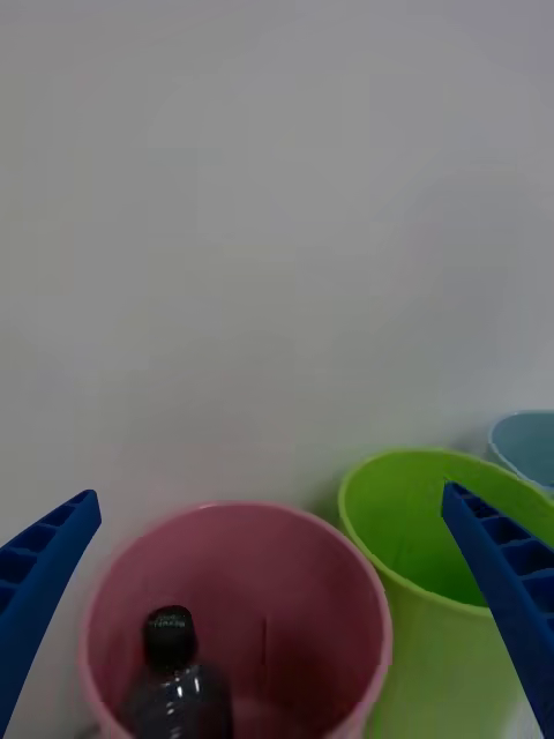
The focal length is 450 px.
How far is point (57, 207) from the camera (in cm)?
23.6
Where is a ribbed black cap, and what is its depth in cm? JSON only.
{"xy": [170, 637], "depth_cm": 27.8}
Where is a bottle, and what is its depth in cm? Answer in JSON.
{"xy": [172, 691], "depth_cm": 26.5}
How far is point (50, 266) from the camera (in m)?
0.242
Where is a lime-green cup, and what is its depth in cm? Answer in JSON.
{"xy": [449, 661], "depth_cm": 27.7}
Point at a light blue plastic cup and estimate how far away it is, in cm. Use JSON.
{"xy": [528, 445], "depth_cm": 46.3}
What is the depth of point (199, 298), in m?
0.282
